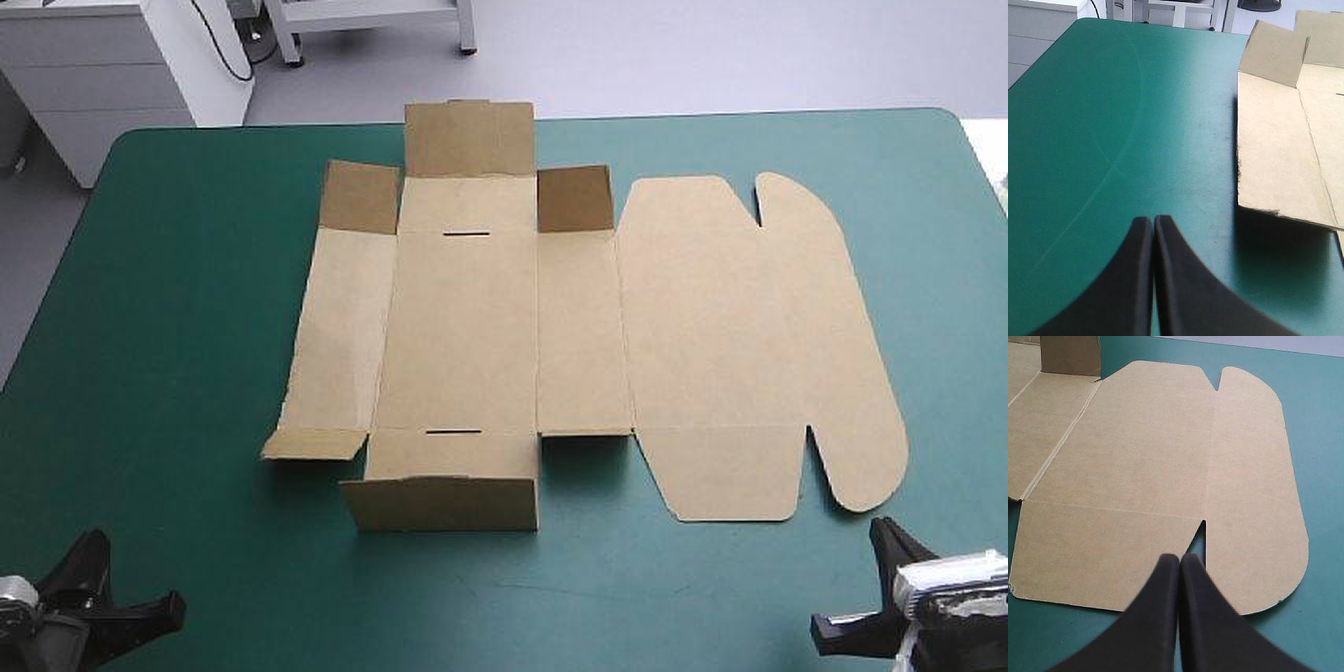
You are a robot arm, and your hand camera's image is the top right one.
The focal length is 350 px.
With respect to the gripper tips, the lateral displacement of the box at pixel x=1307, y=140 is 19.6 cm to the right.
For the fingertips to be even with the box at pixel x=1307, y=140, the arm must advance 30.6 cm.
